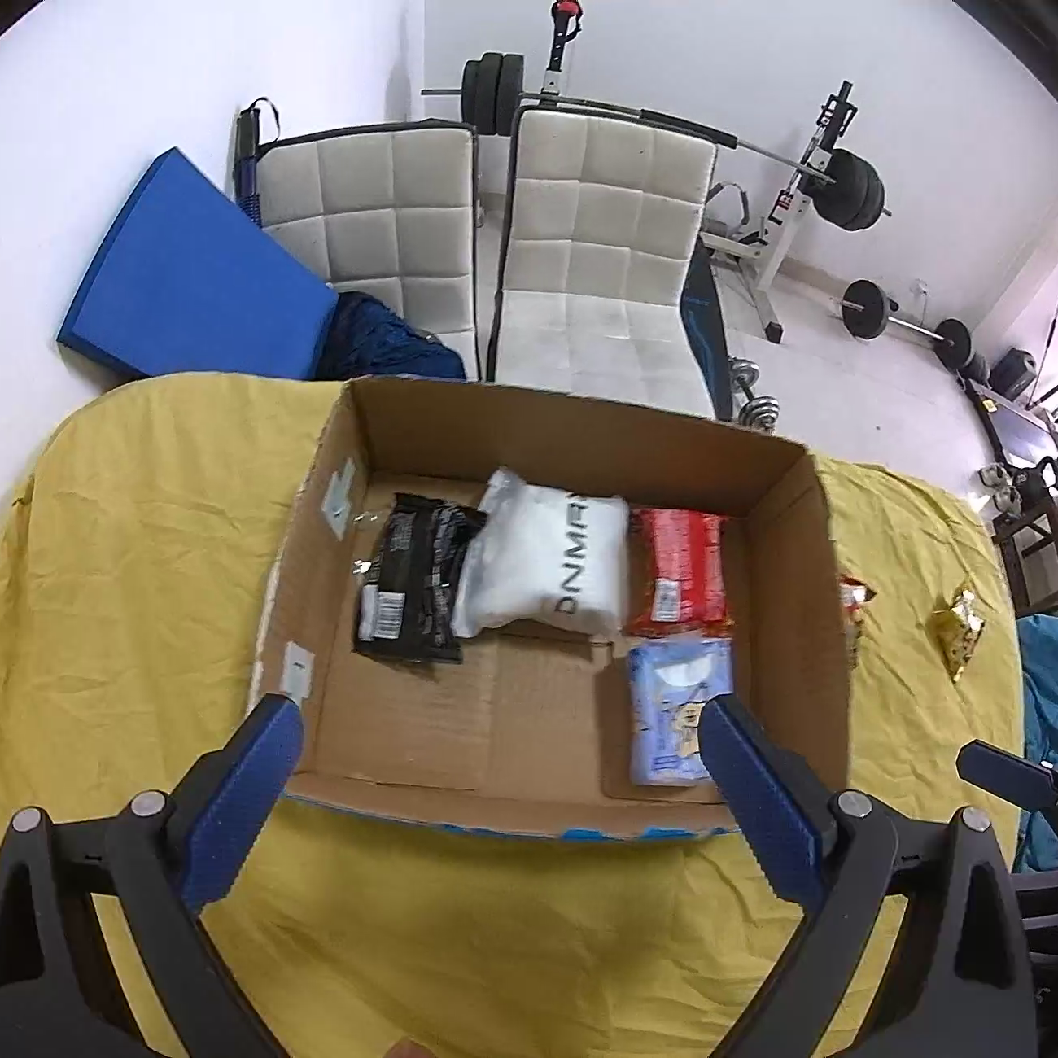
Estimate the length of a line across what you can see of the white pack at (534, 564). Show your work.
Real size: about 10.8 cm
Edges: (468, 549), (625, 585)
Size in pixels = sqrt((625 - 468)^2 + (585 - 549)^2) = 161 px
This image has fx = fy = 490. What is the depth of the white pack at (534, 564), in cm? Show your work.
Distance = focal length * real size / size in pixels = 490 * 10.8 / 161 = 32.9 cm
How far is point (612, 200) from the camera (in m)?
0.772
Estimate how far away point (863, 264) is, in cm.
158.4
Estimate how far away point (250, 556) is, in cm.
35.6
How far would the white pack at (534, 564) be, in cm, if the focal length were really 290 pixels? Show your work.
Distance = focal length * real size / size in pixels = 290 * 10.8 / 161 = 19.5 cm
